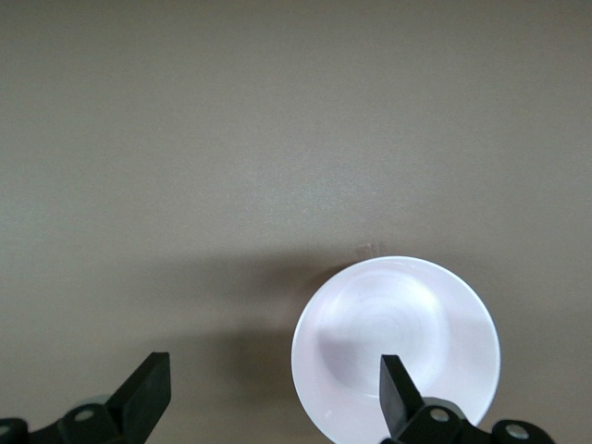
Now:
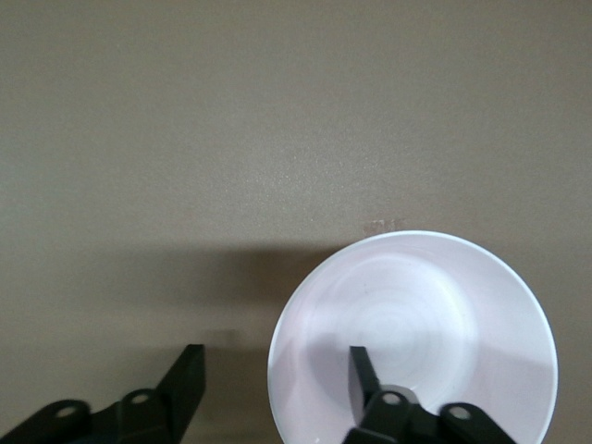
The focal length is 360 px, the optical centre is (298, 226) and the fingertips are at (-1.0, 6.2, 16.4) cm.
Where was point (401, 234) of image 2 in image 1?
[386, 258]
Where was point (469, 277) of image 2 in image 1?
[436, 284]
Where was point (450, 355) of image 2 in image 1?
[429, 343]
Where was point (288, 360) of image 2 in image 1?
[305, 354]
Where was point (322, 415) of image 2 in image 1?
[333, 395]
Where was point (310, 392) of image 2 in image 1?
[323, 377]
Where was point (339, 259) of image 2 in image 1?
[338, 277]
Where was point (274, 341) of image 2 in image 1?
[294, 341]
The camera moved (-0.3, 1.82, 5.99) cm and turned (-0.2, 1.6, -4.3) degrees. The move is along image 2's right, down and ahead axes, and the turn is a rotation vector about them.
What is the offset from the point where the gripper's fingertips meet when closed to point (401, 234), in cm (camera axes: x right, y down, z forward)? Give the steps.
Match in image 1: (386, 258)
Lens distortion: small
With the camera's turn undone = (386, 258) rotated by (0.2, -1.6, 4.3) degrees = (373, 263)
Disparity in y = 263 − 234 = 29 px
Pixels from centre = 263 − 226 = 37 px
Depth = (focal length × move down − pixels from centre × move ahead) ÷ disparity = (360 × 1.82 − 37 × 5.99) ÷ 29 = (655.2 − 221.63) ÷ 29 = 433.57 ÷ 29 = 15.0 cm
Right of the camera = (x − centre x) × depth ÷ focal length = (401 − 298) × 15.0 ÷ 360 = 4.3 cm
Down from the camera = (y − centre y) × depth ÷ focal length = (234 − 226) × 15.0 ÷ 360 = 0.3 cm
Offset = (right, down, depth) − fingertips = (4.3, 0.3, 15.0) − (-1.0, 6.2, 16.4) = (5.3, -5.9, -1.4) cm
Would closing now pinch that exact spot? no
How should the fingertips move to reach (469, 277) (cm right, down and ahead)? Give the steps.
Match in image 1: (436, 284)
Lens distortion: small
With the camera's turn undone = (436, 284) rotated by (0.2, -1.6, 4.3) degrees = (420, 292)
Disparity in x = 420 − 469 = -49 px
Pixels from centre = 420 − 298 = 122 px
Depth = (focal length × move right − pixels from centre × move ahead) ÷ disparity = (360 × (-0.3) − 122 × 5.99) ÷ (-49) = (-108 − 730.78) ÷ (-49) = -838.78 ÷ (-49) = 17.1 cm
Right of the camera = (x − centre x) × depth ÷ focal length = (469 − 298) × 17.1 ÷ 360 = 8.1 cm
Down from the camera = (y − centre y) × depth ÷ focal length = (277 − 226) × 17.1 ÷ 360 = 2.4 cm
Offset = (right, down, depth) − fingertips = (8.1, 2.4, 17.1) − (-1.0, 6.2, 16.4) = (9.1, -3.8, 0.7) cm
Would closing now pinch that exact spot? no
